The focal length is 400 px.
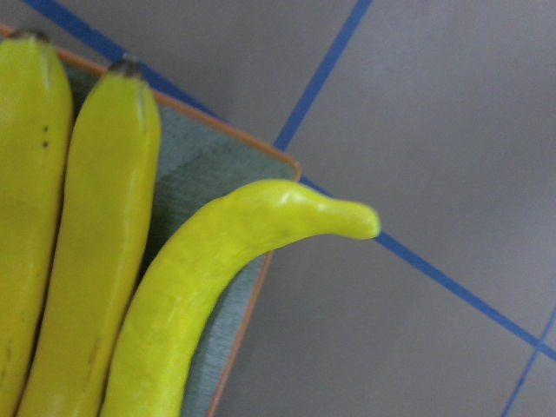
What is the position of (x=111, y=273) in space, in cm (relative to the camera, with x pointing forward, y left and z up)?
(17.1, 7.0, -2.7)

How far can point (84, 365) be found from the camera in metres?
0.173

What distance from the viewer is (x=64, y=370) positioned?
17.0cm

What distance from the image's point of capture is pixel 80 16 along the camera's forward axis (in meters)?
0.213

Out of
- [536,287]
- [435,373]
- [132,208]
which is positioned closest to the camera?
[132,208]

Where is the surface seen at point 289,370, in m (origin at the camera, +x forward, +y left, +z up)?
(0.305, -0.009, -0.121)

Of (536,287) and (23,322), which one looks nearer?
(23,322)

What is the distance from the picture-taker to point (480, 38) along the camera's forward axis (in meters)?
0.331

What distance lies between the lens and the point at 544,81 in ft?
1.215

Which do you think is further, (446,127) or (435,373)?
(435,373)

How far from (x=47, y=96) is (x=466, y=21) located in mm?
312

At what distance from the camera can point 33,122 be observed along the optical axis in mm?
148

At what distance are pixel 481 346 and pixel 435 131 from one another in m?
0.220

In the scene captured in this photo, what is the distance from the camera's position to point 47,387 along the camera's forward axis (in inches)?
6.66

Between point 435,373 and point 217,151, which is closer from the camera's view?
point 217,151

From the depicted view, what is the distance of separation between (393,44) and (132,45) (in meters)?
0.184

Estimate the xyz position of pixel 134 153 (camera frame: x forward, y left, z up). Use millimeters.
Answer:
(162, 58, 23)

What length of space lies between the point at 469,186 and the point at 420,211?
58 millimetres

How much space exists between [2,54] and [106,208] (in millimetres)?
66

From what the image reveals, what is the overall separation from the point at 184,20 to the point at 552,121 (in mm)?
351

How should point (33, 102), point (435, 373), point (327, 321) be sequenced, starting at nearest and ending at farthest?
point (33, 102)
point (327, 321)
point (435, 373)

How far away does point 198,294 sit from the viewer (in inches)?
7.20

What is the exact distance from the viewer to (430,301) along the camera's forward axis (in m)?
0.356
